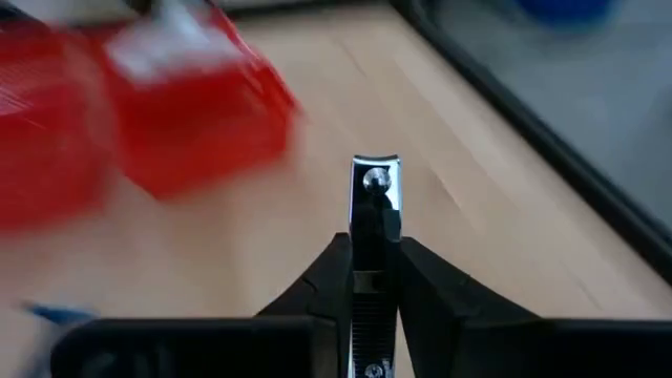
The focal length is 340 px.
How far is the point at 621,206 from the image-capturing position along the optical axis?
28.2 cm

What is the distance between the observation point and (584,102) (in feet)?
5.507

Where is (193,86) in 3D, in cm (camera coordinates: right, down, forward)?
(-13.9, -10.0, 32.5)

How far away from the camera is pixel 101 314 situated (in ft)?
0.761

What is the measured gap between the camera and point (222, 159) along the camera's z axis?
299 millimetres

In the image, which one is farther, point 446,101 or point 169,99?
point 446,101

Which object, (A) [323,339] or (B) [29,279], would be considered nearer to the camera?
(A) [323,339]

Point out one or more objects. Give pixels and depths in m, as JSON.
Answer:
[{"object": "shiny flat metal nail clipper", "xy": [375, 189], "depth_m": 0.099}]

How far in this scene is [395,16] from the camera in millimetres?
579

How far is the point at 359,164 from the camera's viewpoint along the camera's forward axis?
102 millimetres

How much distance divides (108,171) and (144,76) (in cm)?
9.8

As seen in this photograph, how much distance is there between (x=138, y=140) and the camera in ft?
1.039

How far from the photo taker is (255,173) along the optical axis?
1.061 feet

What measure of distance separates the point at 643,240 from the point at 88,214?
1.494ft

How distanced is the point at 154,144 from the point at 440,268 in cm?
33.2

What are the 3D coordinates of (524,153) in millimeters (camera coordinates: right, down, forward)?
(193, -38, 348)

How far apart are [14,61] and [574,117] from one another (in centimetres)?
194.4

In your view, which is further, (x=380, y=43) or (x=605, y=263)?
(x=380, y=43)
